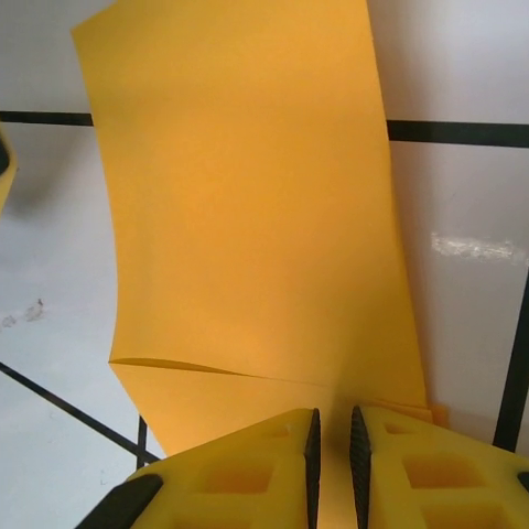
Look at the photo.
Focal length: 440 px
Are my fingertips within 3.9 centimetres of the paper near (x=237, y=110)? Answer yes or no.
No.

